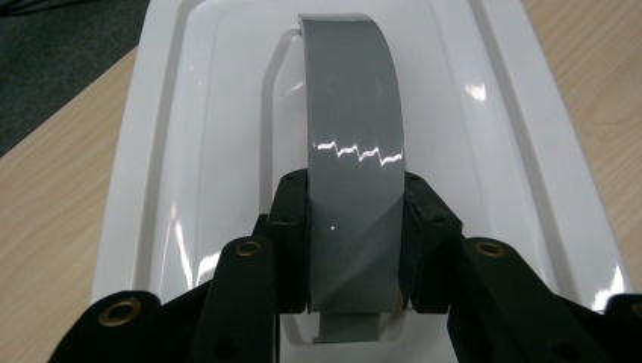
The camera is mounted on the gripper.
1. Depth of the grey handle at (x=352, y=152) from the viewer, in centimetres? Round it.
It's 9cm away.
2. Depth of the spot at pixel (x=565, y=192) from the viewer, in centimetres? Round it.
It's 13cm away.
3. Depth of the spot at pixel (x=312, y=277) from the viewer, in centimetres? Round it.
It's 9cm away.
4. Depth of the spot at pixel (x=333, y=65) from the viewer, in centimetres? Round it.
It's 10cm away.
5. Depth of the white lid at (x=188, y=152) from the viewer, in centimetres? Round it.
It's 17cm away.
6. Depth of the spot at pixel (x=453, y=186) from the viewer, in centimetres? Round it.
It's 15cm away.
